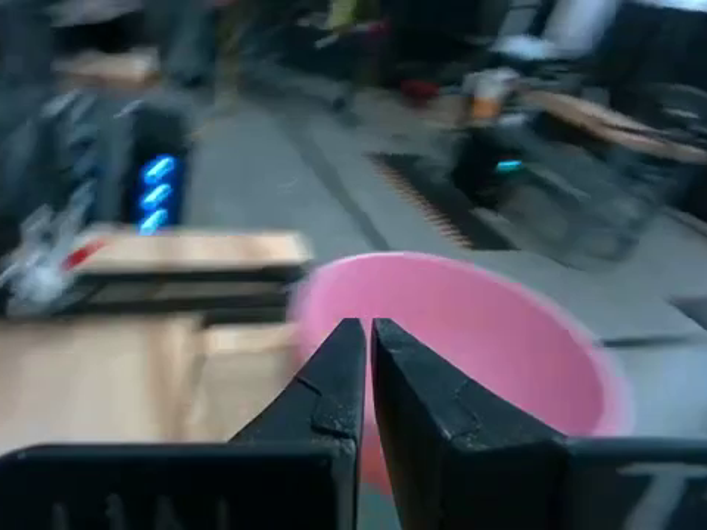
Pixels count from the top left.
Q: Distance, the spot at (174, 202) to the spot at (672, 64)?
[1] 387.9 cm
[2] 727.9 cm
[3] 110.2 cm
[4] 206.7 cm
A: 1
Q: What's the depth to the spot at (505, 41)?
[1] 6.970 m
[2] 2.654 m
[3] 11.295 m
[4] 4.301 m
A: 4
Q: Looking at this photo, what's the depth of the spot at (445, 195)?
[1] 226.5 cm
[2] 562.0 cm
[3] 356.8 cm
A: 3
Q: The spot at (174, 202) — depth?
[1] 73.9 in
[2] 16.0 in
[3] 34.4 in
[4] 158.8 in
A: 1
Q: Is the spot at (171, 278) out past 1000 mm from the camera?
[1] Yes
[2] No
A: 2
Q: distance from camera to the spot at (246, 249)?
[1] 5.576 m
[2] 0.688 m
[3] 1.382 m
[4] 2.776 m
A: 2
